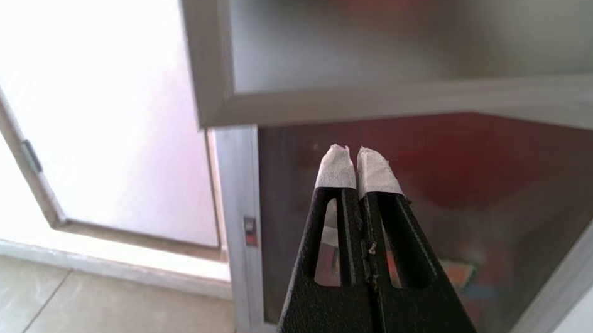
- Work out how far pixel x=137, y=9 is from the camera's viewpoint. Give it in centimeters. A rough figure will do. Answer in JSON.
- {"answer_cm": 82}
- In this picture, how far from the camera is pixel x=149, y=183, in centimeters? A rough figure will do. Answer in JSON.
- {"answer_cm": 112}
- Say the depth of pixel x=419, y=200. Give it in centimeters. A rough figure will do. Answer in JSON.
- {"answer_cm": 68}
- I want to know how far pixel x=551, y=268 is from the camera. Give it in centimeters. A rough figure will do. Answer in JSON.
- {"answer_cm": 71}
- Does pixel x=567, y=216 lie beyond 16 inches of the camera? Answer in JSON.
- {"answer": true}
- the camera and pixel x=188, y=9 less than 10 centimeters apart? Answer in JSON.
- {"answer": false}
